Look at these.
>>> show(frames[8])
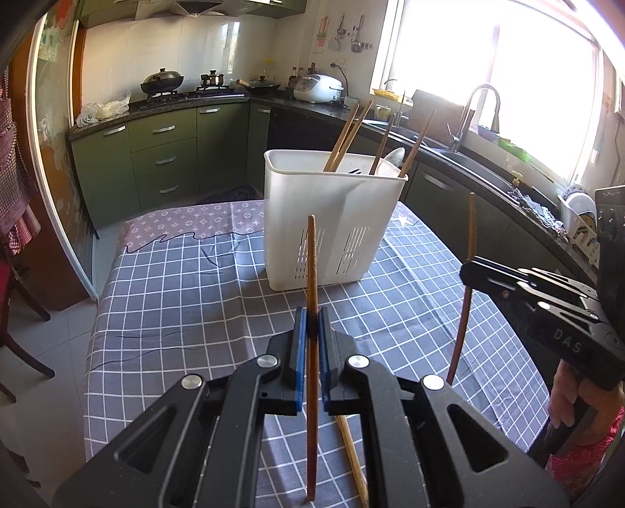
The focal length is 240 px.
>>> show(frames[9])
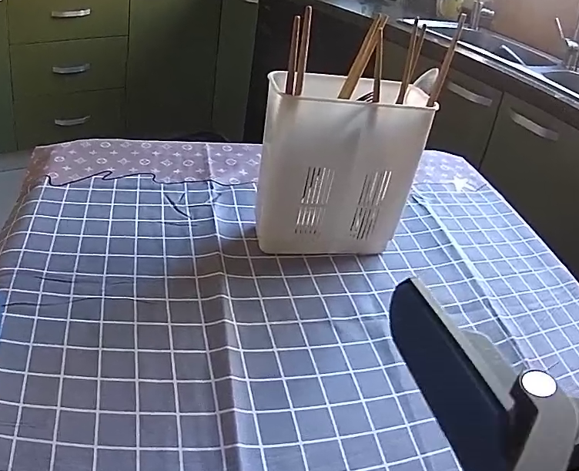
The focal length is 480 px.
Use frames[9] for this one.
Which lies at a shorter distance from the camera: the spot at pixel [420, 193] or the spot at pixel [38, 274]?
the spot at pixel [38, 274]
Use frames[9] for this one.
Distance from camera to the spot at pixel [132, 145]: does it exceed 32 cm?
yep
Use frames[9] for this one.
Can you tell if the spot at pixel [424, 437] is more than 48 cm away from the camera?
nope
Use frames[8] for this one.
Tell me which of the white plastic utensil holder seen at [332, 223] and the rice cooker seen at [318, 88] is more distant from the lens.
the rice cooker
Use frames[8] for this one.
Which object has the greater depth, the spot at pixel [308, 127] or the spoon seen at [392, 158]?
the spot at pixel [308, 127]
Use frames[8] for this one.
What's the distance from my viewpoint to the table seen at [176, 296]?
26 cm
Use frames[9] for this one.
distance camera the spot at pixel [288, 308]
39 cm
